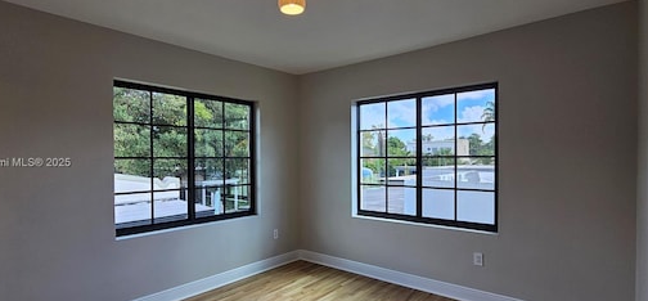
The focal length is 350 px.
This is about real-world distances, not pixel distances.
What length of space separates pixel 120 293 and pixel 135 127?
4.79 feet

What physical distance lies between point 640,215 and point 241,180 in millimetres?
3576

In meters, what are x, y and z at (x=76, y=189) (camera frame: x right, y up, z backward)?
(-1.97, -0.31, -2.77)

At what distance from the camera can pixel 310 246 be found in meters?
4.60

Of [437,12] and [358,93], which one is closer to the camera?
[437,12]

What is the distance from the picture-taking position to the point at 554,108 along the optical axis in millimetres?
2887

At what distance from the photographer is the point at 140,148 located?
324 cm

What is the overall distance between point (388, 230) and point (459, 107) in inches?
58.4

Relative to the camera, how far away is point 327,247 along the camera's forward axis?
4427mm

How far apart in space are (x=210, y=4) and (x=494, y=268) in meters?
3.20

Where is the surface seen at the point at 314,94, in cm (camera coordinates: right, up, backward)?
(-13, 71, -457)

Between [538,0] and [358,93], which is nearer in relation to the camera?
[538,0]

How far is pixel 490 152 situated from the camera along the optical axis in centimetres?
329

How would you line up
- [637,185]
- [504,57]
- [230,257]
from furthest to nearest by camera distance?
[230,257], [504,57], [637,185]

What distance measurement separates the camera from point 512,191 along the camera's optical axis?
10.2 ft

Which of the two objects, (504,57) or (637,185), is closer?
(637,185)

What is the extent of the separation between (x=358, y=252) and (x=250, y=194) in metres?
1.46

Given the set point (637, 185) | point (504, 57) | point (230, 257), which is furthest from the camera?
point (230, 257)

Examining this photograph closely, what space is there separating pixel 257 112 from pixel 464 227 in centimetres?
261

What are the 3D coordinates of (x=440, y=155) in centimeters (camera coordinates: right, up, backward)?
(117, -5, -360)

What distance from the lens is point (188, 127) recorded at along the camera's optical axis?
3632 mm

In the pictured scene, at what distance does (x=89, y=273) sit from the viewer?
2.80 meters

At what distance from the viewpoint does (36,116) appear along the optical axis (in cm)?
259
